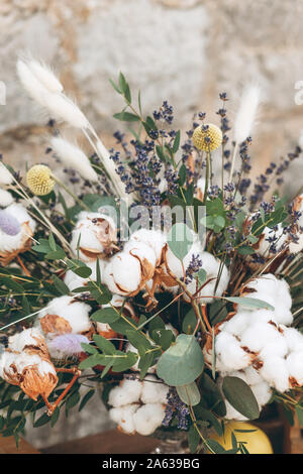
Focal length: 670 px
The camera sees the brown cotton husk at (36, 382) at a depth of 59 centimeters.
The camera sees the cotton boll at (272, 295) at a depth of 64 centimeters.
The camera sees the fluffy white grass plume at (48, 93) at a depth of 68 centimeters.
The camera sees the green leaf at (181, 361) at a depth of 61 centimeters.
